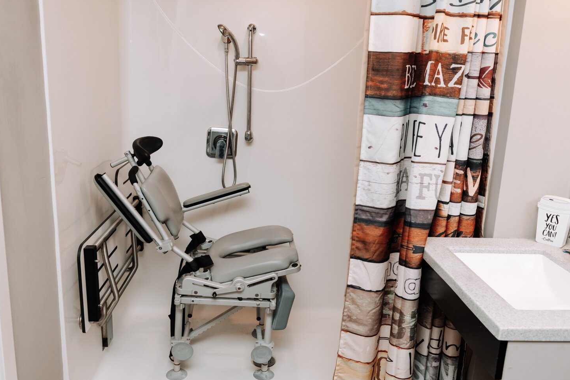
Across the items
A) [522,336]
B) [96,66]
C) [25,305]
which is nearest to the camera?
[522,336]

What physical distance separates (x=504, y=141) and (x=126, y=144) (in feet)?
6.13

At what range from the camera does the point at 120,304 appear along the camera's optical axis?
246 cm

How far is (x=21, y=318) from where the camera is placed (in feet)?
4.69

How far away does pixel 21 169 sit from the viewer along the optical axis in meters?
1.40

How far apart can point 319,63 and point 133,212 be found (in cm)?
125

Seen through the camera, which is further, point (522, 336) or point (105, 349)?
point (105, 349)

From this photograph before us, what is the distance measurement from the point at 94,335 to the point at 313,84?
167cm

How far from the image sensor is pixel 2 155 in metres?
1.30

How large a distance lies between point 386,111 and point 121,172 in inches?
59.4

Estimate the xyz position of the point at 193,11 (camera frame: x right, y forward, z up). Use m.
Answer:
(-0.48, 2.31, 0.94)

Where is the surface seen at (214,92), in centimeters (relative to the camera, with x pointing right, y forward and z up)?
(-38, 241, 53)

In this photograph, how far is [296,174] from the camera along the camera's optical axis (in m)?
2.54

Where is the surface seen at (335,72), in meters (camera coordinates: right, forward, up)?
(0.27, 2.41, 0.64)

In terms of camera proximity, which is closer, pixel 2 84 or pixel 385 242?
pixel 2 84

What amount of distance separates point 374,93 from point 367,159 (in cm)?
22

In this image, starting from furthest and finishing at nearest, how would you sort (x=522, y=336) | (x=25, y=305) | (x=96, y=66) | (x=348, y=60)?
1. (x=348, y=60)
2. (x=96, y=66)
3. (x=25, y=305)
4. (x=522, y=336)

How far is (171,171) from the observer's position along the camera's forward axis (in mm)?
2504

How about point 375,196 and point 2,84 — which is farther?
point 375,196

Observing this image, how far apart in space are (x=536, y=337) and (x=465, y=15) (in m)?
0.99

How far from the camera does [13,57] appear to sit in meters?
1.34

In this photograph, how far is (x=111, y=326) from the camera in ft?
7.43

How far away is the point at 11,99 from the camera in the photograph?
1.33 m
